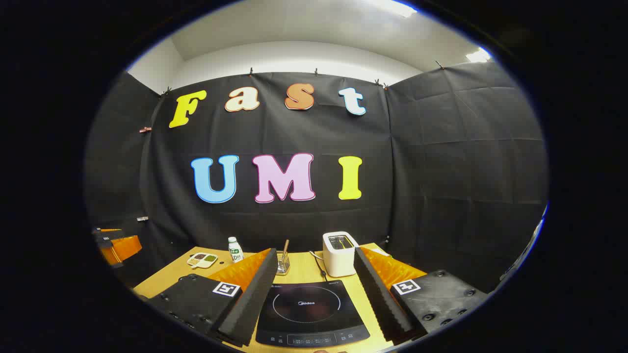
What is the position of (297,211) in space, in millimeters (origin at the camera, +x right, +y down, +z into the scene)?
(-104, 212, 957)

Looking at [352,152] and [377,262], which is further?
[352,152]

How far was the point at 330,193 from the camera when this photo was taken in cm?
99.2

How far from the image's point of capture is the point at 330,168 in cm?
99.1

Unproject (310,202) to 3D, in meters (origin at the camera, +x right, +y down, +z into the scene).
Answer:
(-0.026, 0.150, 0.970)

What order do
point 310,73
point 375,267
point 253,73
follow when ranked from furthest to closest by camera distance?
point 310,73 > point 253,73 > point 375,267

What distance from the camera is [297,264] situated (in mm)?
692

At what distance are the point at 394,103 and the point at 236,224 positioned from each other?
1.623 m

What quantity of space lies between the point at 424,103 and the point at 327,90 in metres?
0.759

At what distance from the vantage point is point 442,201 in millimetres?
736

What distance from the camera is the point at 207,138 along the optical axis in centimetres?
82.1

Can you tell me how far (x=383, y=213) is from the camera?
107.7 cm

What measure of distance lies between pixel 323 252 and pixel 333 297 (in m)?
0.311

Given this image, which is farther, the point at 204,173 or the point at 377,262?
the point at 204,173

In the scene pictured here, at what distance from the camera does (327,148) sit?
38.95 inches

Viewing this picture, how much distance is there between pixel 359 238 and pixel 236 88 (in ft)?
5.068

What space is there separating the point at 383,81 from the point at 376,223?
5.051ft

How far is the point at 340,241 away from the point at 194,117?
125.9cm

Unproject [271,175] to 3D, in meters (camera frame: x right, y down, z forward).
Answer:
(-0.261, -0.035, 0.923)

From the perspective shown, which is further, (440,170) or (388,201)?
(388,201)

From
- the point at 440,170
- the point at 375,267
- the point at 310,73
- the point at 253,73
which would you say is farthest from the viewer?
the point at 310,73

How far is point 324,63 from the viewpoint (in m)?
1.048

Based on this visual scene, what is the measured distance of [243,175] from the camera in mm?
888
